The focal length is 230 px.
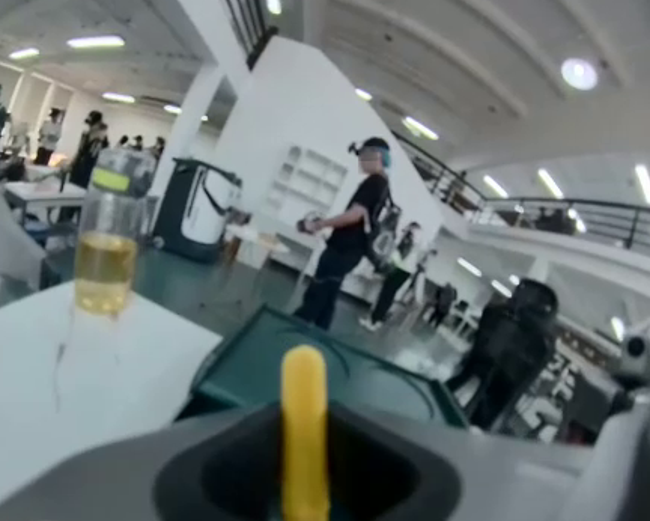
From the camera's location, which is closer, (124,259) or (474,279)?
(124,259)

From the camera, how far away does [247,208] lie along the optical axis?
11.378ft

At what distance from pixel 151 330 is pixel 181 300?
167.2 centimetres

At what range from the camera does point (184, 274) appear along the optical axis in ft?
6.477

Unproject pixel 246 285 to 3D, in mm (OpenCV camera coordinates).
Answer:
(-913, 278, 2506)

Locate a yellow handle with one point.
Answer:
(304, 457)

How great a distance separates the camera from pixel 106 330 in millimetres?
168

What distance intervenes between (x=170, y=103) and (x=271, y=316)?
6928mm

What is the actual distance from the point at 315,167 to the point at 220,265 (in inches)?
81.82

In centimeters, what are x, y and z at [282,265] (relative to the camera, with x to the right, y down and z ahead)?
(-74.1, 8.5, 388.3)

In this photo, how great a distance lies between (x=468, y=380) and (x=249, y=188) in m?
3.570

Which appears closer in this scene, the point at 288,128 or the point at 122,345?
the point at 122,345

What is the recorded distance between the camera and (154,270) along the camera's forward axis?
175.4cm

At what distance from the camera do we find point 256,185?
11.261 ft

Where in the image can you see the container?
(397, 375)

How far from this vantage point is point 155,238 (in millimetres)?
2121

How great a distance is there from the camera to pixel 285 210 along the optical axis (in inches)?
140.35

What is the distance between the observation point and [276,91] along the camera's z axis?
3233mm

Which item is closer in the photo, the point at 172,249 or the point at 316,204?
the point at 172,249
